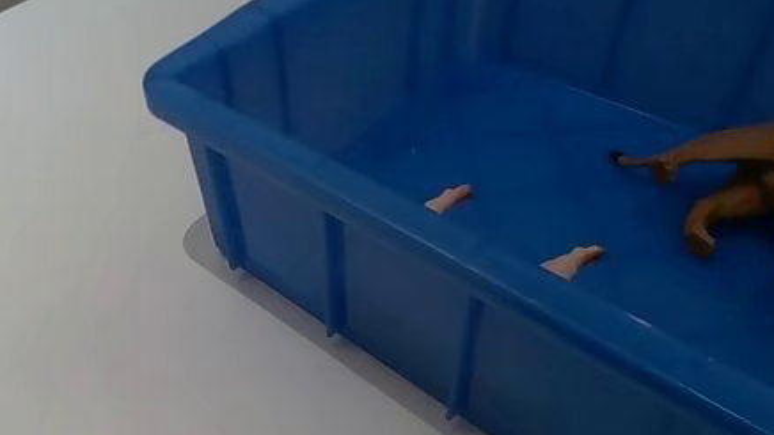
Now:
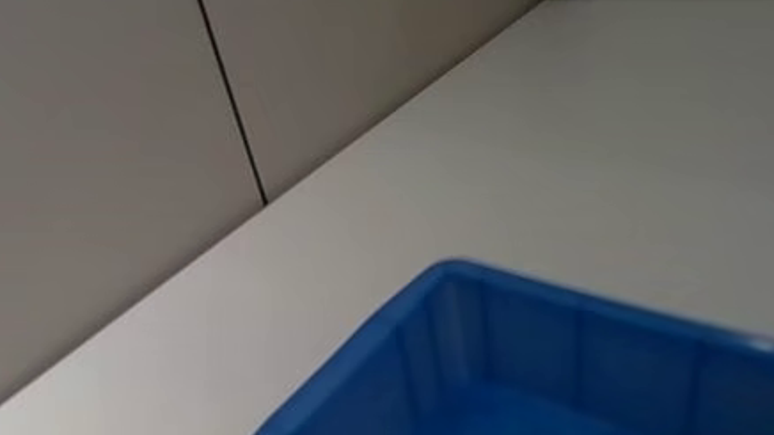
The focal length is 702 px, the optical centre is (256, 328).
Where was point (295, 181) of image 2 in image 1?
out of view
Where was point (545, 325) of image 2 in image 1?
out of view
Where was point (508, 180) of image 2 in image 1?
out of view
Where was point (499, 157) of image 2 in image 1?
out of view
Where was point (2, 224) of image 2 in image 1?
out of view
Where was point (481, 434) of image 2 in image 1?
[486, 105]
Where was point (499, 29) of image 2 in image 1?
out of view
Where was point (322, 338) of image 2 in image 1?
hidden
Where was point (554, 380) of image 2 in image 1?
[585, 46]
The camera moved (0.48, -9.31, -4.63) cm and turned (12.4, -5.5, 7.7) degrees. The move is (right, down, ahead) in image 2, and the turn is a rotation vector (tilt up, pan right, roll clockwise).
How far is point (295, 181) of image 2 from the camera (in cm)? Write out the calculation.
Match in image 1: out of view, so can't triangulate
Depth by eye ≈ 59.1 cm
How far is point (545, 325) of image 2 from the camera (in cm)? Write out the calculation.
Match in image 1: out of view, so can't triangulate
Depth by eye ≈ 30.8 cm
